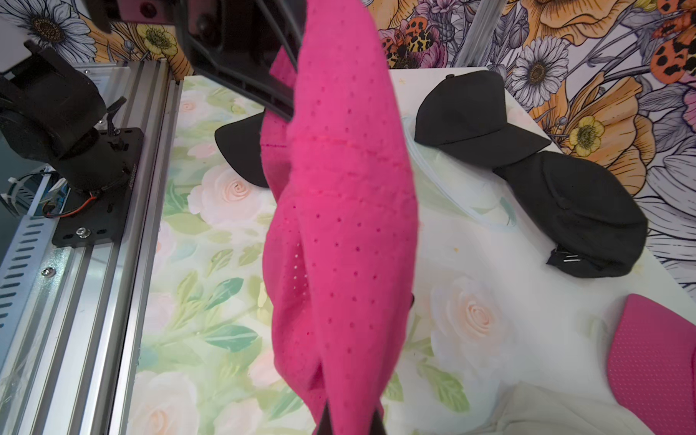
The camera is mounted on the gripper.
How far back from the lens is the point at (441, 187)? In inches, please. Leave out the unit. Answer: 16.6
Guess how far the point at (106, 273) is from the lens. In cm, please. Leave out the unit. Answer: 29.9
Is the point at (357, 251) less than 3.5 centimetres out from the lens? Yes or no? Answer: No
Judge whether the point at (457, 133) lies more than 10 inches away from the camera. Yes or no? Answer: Yes
